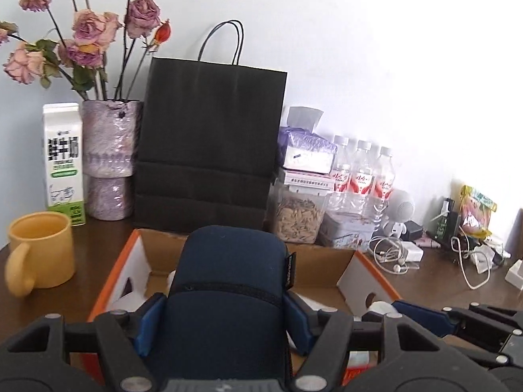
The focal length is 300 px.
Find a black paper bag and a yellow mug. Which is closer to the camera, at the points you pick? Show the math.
Black paper bag: pixel (207, 147), depth ≈ 53.0 cm
Yellow mug: pixel (41, 259), depth ≈ 32.6 cm
Compare the depths: 32.6 < 53.0
Closer: yellow mug
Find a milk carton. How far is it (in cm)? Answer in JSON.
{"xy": [63, 122], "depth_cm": 44.9}
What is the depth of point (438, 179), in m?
0.67
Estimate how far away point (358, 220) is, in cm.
58.6
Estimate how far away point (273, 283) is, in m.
0.14
